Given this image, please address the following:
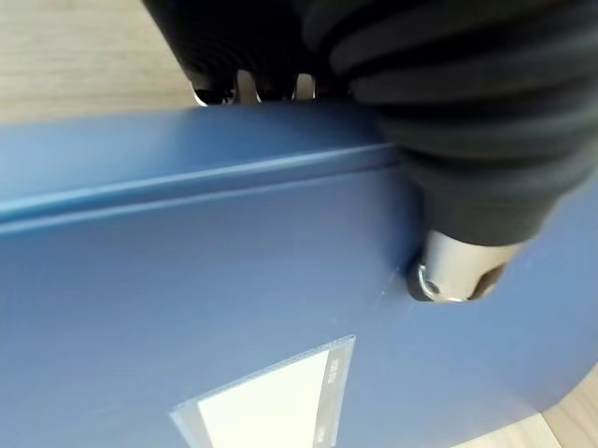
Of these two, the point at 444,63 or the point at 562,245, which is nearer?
the point at 444,63

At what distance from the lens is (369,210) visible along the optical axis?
0.072 meters

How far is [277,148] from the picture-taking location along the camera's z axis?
0.062 metres

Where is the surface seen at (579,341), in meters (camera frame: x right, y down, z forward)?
(0.146, 0.054, 0.155)

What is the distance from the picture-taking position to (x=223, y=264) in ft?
0.225

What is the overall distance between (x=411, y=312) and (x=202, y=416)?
7.8 cm

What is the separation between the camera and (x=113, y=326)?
69 mm

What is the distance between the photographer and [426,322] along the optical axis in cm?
10.5

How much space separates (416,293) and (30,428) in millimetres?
115

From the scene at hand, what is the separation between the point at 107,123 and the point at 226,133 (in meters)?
0.028

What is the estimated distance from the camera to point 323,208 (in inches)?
2.67

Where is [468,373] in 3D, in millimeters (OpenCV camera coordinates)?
(78, 64, 139)

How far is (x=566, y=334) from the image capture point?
14.5 centimetres

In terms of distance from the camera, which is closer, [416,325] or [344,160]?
[344,160]

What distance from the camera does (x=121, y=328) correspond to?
7.0 cm

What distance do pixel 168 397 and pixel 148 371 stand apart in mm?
14
